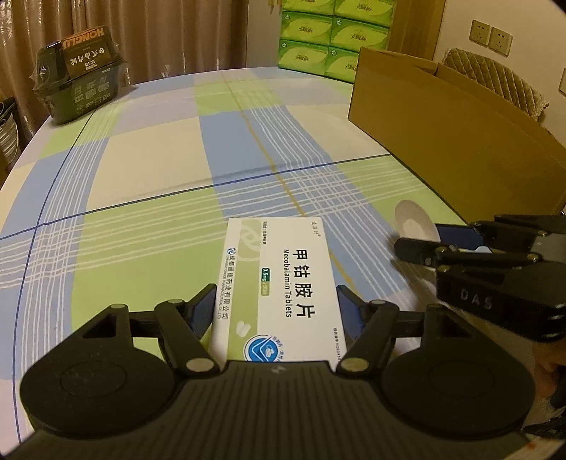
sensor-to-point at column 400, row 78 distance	26.6 cm
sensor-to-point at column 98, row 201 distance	23.4 cm
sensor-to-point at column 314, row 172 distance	28.8 cm
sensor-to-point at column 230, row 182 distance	26.5 cm
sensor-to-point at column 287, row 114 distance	39.1 cm
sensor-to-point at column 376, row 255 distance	21.3 cm
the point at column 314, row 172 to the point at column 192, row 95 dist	30.9 cm
